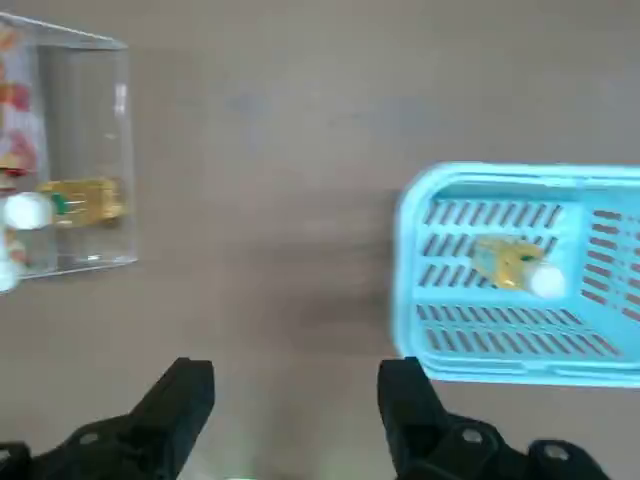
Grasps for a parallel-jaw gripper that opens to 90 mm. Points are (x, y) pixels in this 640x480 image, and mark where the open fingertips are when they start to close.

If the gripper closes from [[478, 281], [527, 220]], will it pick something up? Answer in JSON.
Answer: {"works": false, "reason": "misses"}

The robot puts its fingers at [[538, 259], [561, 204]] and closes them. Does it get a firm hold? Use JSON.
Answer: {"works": false, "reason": "finger_hits_object"}

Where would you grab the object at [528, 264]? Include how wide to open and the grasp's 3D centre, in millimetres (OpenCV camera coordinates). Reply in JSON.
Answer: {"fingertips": [[519, 298], [549, 251]], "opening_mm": 64, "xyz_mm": [245, 36, 446]}

